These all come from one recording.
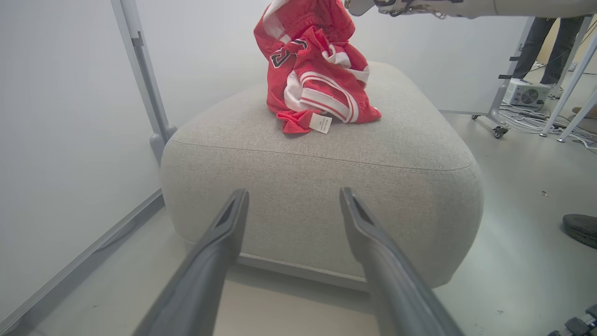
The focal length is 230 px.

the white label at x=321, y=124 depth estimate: 35.4 centimeters
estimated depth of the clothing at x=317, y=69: 35.7 centimeters
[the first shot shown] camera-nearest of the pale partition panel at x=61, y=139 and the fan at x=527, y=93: The pale partition panel
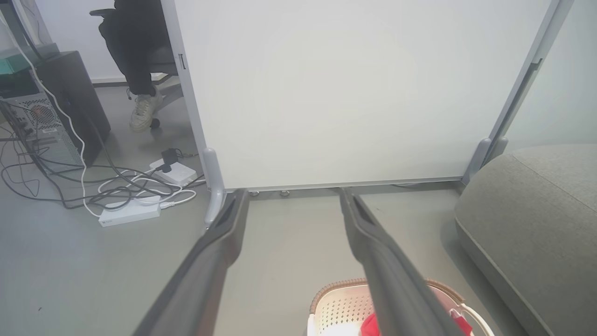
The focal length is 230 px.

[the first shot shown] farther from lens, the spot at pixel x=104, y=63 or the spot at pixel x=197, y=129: The spot at pixel x=104, y=63
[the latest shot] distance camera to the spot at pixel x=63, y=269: 62.3 centimeters
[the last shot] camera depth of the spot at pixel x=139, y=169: 104.6 centimeters
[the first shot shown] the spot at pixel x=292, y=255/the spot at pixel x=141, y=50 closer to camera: The spot at pixel x=292, y=255
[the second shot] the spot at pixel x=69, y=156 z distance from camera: 98.9 centimeters
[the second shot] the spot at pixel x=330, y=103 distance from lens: 65.8 centimeters
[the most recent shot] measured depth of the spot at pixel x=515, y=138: 80.3 centimeters
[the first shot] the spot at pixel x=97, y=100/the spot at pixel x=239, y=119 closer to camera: The spot at pixel x=239, y=119
